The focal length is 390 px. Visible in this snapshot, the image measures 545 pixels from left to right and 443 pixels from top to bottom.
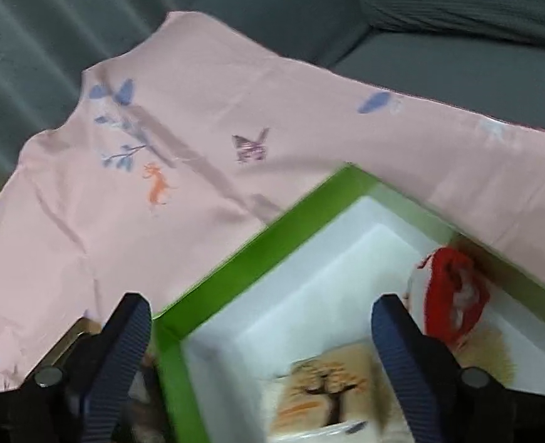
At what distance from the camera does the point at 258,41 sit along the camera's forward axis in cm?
62.1

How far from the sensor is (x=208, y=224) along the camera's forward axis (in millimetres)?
468

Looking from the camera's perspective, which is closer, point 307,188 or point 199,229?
point 307,188

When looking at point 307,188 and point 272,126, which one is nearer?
point 307,188

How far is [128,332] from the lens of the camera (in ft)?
0.315

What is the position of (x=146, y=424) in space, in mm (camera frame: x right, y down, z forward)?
(-97, 160, 260)

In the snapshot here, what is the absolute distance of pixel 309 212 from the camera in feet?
0.975

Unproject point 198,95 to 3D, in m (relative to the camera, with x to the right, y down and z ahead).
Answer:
(-0.112, -0.191, 0.557)

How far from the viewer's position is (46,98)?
89.7 cm

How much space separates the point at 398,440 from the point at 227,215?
0.348 m

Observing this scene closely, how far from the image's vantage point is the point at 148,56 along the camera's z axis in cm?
60.6

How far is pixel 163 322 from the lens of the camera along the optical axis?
28.9cm

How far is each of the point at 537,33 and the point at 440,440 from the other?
47.6 cm

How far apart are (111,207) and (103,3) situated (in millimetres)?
670

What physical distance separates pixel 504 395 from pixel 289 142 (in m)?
0.436

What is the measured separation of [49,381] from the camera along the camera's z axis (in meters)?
0.071

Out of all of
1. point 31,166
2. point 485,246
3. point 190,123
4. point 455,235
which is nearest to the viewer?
point 485,246

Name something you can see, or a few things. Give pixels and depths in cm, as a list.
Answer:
- sock (450,299): 19.1 cm
